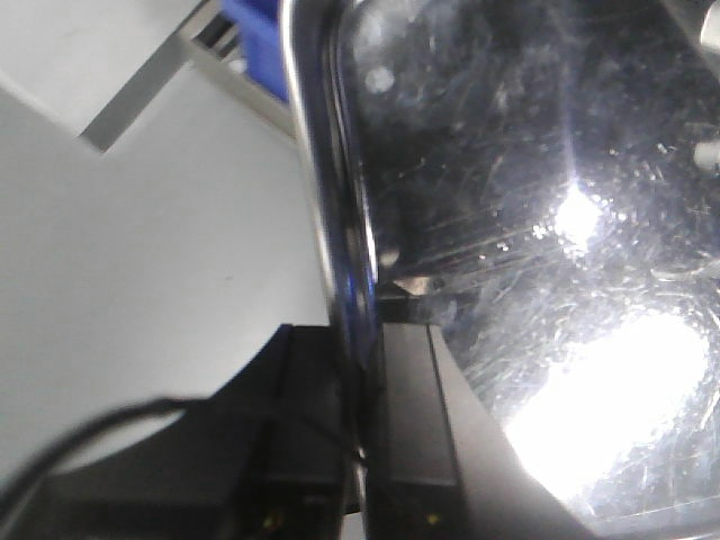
Estimate depth: the shiny stainless-steel tray at x=541, y=169.
Answer:
14.7 centimetres
Estimate depth: the surface at x=231, y=392.
Answer:
8.3 centimetres
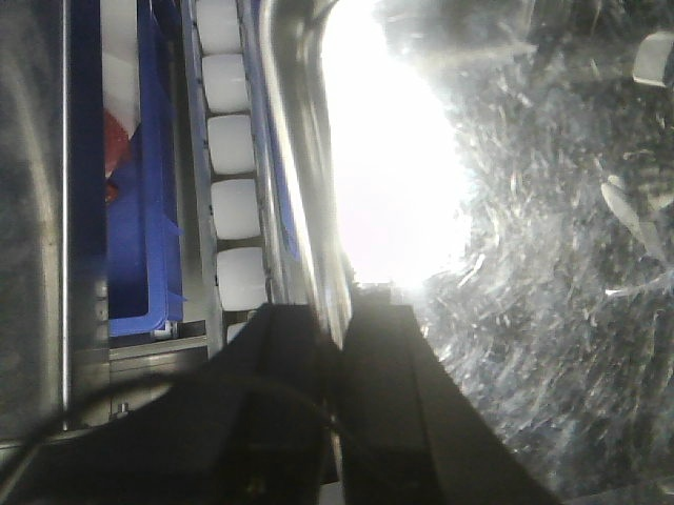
Estimate depth: the silver tray at x=527, y=264.
Answer:
22.5 centimetres
Estimate depth: the surface at x=515, y=384.
Answer:
22.7 centimetres
